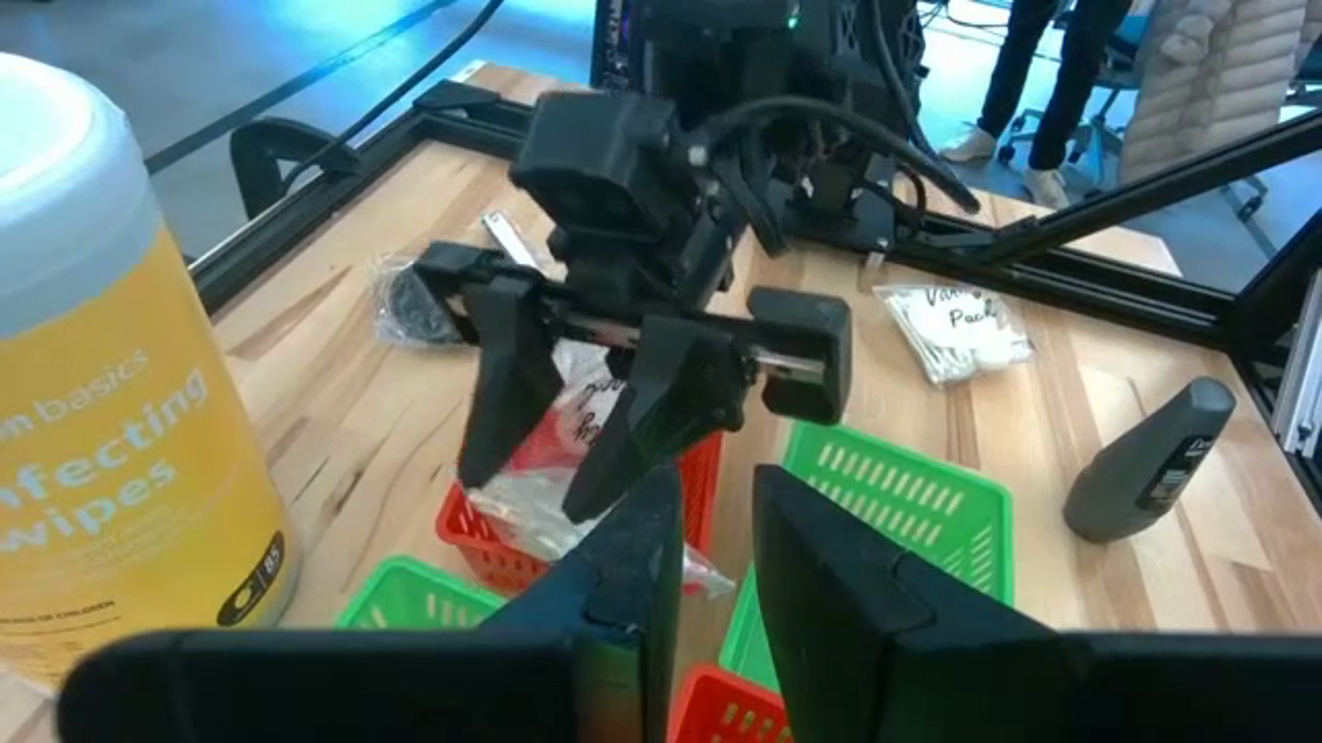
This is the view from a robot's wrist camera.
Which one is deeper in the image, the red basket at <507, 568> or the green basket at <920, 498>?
green basket
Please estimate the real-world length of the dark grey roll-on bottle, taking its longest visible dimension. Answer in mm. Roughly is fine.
113
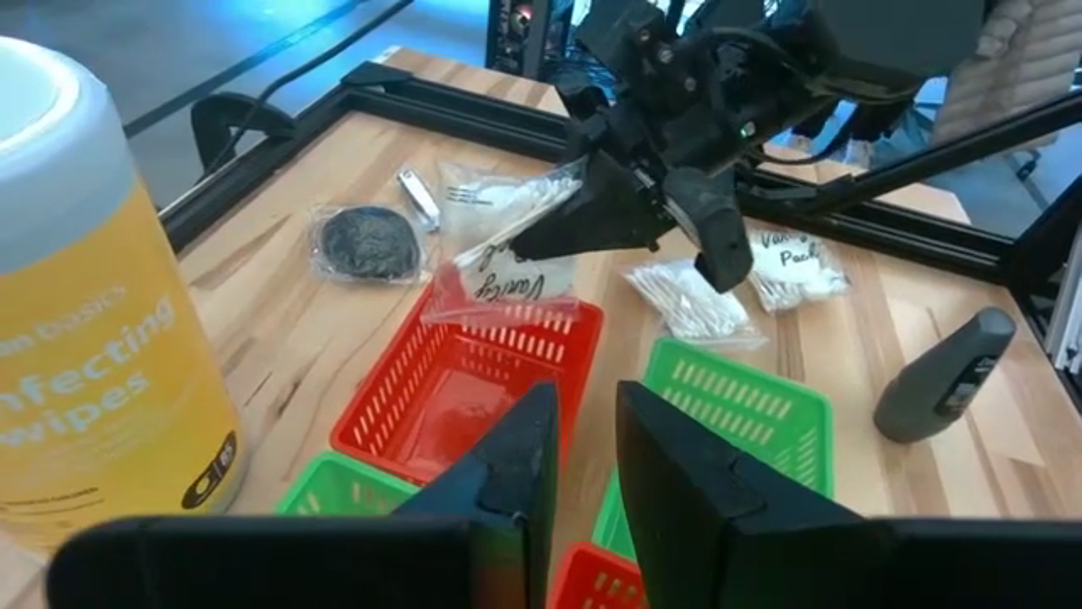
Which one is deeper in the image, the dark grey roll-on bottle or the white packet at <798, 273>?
white packet
